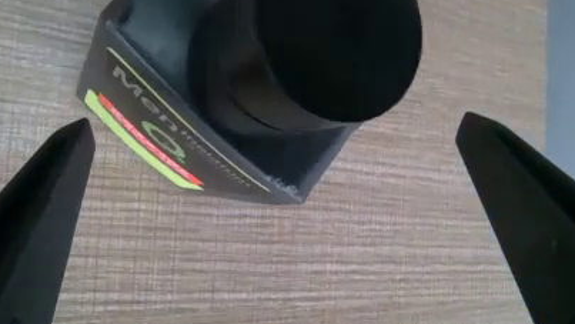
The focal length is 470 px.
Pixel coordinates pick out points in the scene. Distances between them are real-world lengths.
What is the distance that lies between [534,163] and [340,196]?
131 millimetres

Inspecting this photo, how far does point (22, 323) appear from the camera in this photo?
7.5 centimetres

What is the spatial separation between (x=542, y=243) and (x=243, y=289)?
13.7 centimetres

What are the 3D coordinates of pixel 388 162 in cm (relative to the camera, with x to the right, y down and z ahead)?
(5.1, 0.0, 24.5)

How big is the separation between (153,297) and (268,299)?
53 millimetres

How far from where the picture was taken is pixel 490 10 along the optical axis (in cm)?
28.7

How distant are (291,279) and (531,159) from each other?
13.7 centimetres

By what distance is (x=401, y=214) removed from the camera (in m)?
0.250

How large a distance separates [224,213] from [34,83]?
9.3cm

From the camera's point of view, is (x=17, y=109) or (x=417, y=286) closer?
(x=17, y=109)

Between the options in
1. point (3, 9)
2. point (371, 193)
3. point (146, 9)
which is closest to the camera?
point (146, 9)

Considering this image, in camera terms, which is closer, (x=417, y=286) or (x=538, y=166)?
(x=538, y=166)

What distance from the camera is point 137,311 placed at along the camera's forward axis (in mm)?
185

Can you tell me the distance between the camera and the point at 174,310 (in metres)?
0.192

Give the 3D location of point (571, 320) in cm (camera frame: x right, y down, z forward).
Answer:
(5.0, 2.8, 8.8)

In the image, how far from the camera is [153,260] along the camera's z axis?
18.9 cm

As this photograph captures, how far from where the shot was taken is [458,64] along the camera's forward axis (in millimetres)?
272

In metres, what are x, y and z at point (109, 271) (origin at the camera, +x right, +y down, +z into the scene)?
(-0.071, 0.044, 0.180)

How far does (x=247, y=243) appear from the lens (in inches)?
8.21

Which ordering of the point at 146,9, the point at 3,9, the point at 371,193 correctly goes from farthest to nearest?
the point at 371,193
the point at 3,9
the point at 146,9

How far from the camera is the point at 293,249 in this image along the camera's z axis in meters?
0.219

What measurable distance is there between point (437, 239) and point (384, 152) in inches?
2.33
